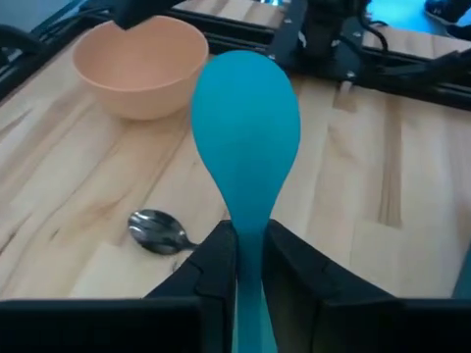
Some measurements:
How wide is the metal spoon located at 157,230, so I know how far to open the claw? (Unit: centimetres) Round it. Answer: 4 centimetres
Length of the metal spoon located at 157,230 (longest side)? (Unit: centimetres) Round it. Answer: 5 centimetres
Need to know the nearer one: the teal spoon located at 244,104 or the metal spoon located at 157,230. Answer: The teal spoon
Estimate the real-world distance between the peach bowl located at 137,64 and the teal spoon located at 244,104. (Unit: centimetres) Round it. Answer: 35 centimetres
